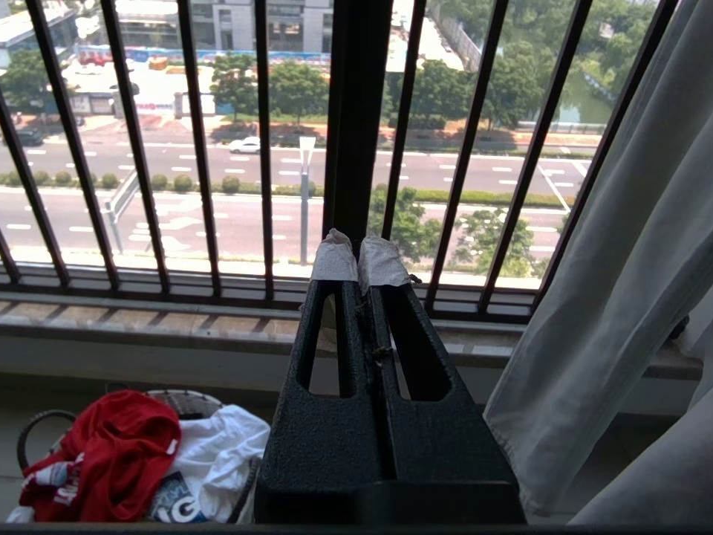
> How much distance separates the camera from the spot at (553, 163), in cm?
It's 95.4 cm away.
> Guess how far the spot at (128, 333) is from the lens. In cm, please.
The spot at (128, 333) sits about 109.0 cm away.
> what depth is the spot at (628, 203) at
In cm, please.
Around 53.8 cm.
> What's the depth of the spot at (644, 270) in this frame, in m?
Depth: 0.500 m.
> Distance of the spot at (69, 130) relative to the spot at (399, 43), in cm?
Just about 63.7 cm.
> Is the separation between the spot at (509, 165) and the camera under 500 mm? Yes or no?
No.
